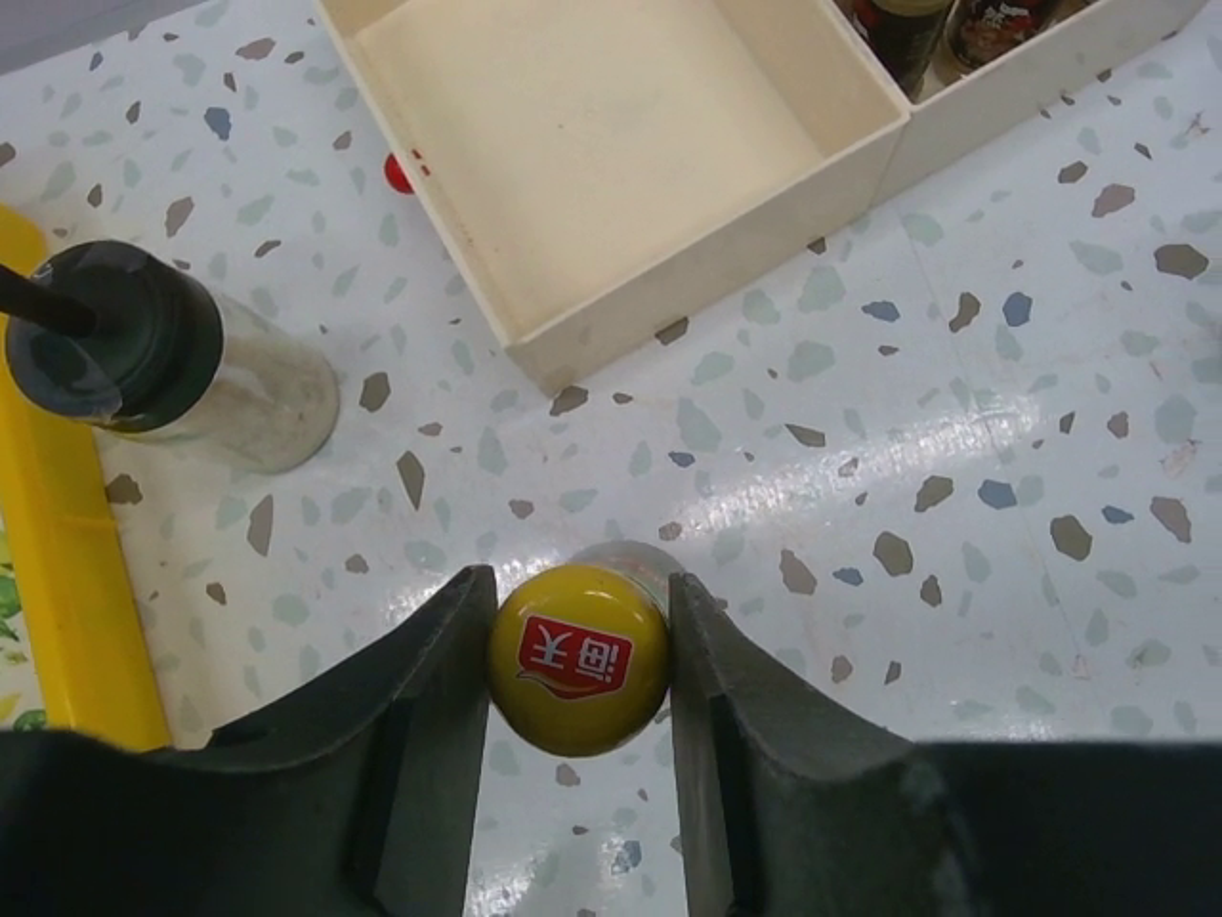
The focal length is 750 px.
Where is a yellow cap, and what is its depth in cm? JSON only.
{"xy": [579, 648], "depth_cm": 11.9}
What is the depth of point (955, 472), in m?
0.311
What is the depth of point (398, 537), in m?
0.332
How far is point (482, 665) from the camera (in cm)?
12.4
